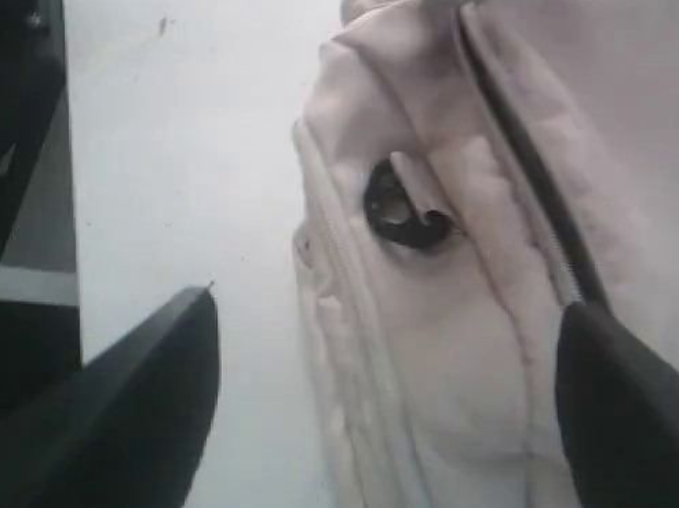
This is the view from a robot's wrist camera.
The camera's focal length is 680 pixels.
The off-center distance of the bag near <616, 136> from the gripper centerline is 110 mm right.
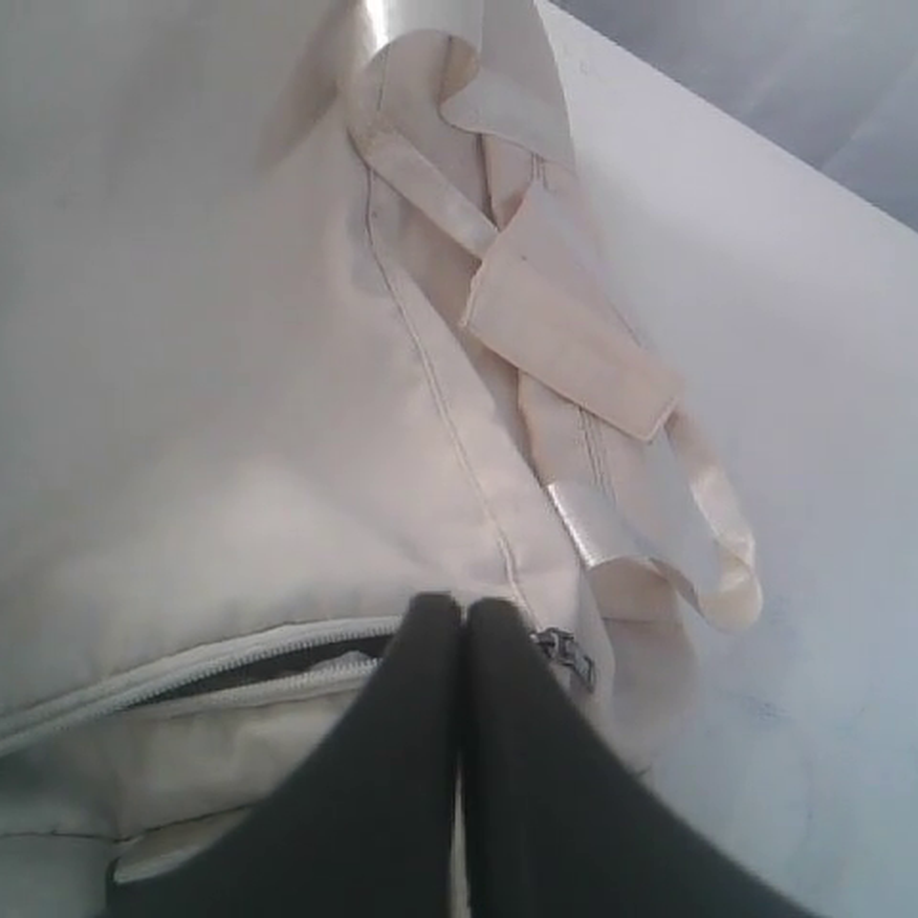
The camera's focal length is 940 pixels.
The off-center distance of the bag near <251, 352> from the gripper centerline is 76 mm left.
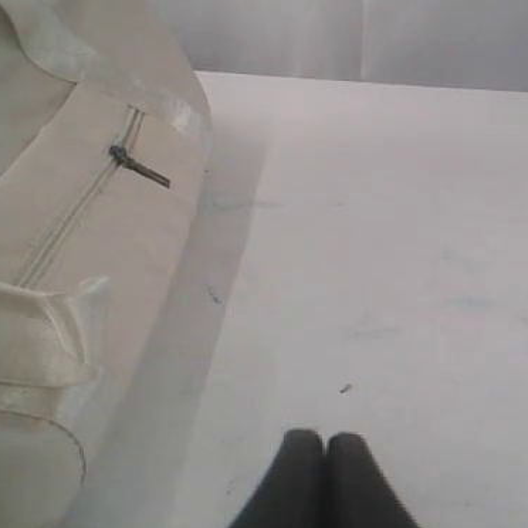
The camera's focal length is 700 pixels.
The off-center distance of the bag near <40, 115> from the gripper centerline is 149 mm left.
